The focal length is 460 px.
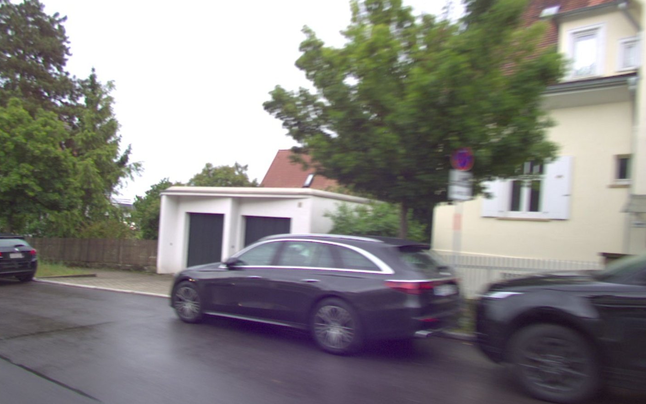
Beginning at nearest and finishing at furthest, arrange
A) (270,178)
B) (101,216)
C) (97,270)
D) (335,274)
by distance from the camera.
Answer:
(335,274), (97,270), (101,216), (270,178)

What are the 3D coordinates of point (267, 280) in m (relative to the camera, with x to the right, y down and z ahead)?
(-0.77, 1.04, 6.14)

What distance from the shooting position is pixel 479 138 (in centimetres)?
745

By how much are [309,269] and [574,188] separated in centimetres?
929

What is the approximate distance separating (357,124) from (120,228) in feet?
61.7

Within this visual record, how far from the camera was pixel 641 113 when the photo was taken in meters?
11.7

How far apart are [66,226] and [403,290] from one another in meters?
19.6

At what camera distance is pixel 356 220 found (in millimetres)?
14883

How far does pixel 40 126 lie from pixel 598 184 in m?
17.5

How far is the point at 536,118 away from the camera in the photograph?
302 inches

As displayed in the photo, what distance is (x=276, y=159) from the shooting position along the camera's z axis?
36.2m

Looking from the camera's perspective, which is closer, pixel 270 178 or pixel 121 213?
pixel 121 213

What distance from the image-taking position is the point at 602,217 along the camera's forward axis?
476 inches

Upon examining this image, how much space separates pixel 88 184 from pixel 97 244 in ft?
13.2

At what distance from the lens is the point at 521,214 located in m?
13.3

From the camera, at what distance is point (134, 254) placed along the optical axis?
17361 millimetres

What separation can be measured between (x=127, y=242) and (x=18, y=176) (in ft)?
17.5

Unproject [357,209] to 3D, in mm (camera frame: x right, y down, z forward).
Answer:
(1070, 240, 14947)

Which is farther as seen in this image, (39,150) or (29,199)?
(29,199)

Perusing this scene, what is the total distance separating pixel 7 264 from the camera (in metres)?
11.7

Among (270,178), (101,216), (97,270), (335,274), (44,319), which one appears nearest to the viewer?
(335,274)

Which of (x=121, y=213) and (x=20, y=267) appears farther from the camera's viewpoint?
(x=121, y=213)

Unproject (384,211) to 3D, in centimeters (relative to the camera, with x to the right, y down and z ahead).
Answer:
(192, 31, 1462)
